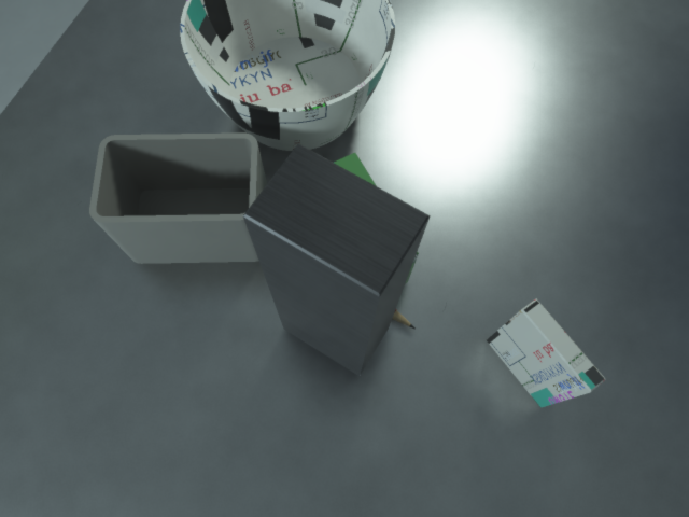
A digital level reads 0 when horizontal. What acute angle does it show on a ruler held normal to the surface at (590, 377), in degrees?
90°.
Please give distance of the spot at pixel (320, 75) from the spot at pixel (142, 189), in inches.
5.9 inches.
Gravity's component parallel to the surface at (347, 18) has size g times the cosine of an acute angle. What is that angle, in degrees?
17°.
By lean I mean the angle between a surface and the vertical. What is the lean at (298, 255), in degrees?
0°.
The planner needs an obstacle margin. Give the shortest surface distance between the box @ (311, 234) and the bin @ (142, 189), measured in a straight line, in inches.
1.5 inches.
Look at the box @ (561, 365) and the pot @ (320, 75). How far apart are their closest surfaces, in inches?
6.1 inches.
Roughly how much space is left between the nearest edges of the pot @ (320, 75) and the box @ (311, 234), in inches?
3.2 inches.
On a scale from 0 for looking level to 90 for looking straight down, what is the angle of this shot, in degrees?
69°.
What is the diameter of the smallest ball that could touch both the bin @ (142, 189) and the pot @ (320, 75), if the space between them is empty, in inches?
0.5 inches.
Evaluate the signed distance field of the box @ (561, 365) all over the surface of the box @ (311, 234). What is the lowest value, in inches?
2.4 inches.
